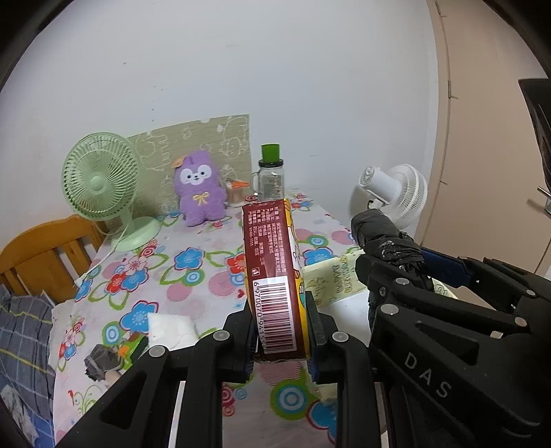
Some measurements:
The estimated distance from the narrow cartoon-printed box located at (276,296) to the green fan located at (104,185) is 18.8 inches.
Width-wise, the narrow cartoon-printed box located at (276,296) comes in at 0.9 inches.
